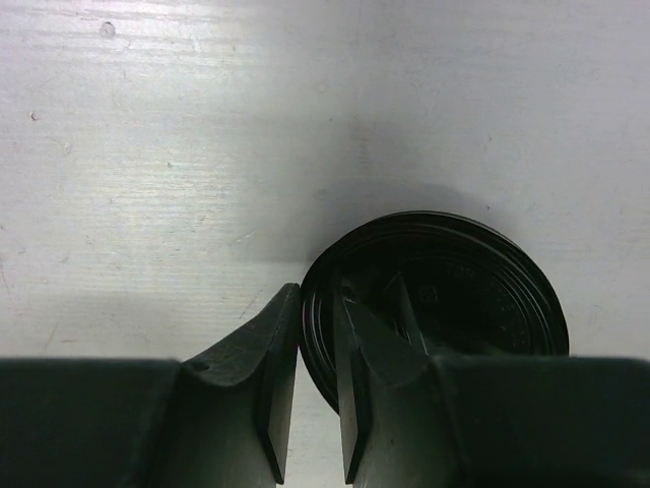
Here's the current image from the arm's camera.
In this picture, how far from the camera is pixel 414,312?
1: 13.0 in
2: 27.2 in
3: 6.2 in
3

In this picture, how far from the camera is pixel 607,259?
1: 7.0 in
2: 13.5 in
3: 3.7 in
1

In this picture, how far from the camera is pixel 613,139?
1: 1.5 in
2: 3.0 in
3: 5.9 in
3

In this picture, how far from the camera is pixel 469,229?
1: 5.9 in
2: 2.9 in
1

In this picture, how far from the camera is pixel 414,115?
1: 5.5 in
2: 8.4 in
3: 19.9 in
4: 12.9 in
1

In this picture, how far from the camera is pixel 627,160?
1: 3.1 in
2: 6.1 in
2

